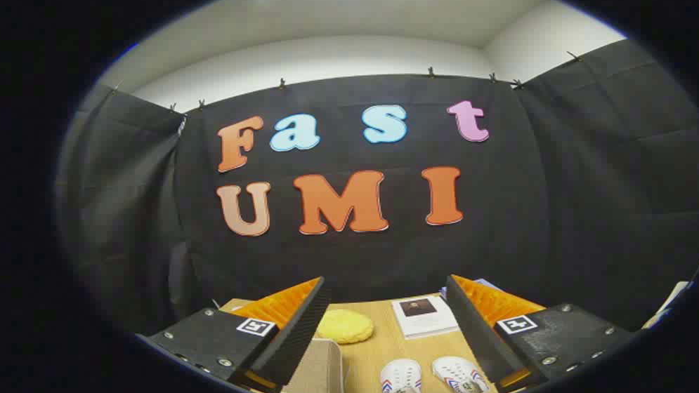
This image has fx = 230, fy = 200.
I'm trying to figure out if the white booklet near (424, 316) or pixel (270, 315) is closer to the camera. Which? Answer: pixel (270, 315)
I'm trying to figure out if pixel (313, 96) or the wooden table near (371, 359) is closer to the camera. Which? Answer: the wooden table near (371, 359)
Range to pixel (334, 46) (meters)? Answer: 1.426 m
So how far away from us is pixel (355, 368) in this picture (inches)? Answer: 17.0 in
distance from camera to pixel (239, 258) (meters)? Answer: 0.976 m
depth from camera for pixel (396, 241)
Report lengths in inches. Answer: 35.5 in
